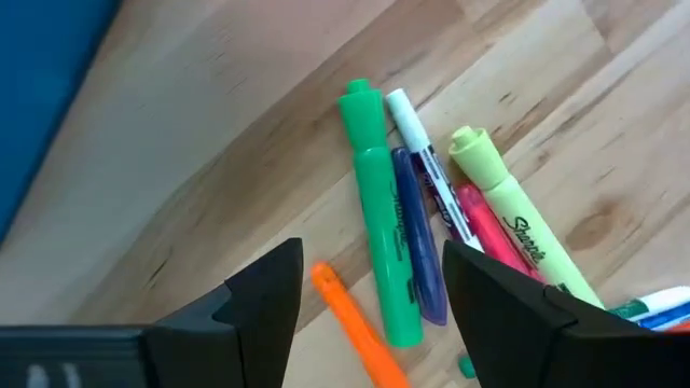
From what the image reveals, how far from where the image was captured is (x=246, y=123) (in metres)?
0.15

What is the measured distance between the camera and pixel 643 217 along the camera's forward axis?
189mm

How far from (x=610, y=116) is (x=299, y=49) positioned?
0.16 metres

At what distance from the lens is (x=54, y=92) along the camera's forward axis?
0.13 m

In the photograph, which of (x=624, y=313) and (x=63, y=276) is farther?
(x=624, y=313)

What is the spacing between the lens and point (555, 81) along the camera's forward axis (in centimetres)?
16.9

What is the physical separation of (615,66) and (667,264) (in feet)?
0.38

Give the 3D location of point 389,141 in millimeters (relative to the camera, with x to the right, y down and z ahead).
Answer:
(20, -26, 162)

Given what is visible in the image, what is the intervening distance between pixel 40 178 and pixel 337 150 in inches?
4.93

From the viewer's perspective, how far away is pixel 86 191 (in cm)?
14.7

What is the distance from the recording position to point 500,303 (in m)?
0.07

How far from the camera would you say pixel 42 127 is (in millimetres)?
133

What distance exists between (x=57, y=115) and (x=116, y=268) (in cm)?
6.8

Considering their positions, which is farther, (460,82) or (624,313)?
(624,313)

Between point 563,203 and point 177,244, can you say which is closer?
point 177,244

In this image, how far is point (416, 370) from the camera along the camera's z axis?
0.18 m

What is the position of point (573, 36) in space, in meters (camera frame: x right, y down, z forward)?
(0.109, -0.078, 0.167)

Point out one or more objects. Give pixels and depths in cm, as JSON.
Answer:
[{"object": "green marker", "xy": [380, 225], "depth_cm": 15.2}]
